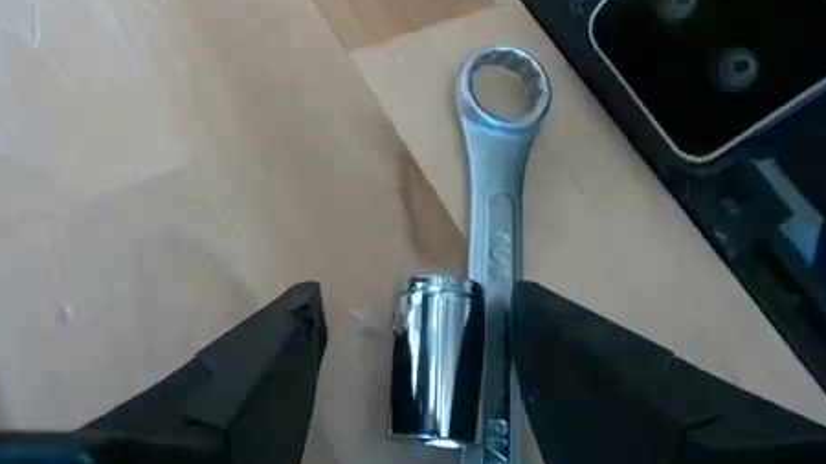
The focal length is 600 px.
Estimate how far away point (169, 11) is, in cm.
13.4
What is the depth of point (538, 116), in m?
0.132
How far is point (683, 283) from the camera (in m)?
0.130
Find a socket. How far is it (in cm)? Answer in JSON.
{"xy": [439, 358], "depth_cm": 9.8}
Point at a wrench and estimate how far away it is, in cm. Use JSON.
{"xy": [494, 202], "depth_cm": 12.5}
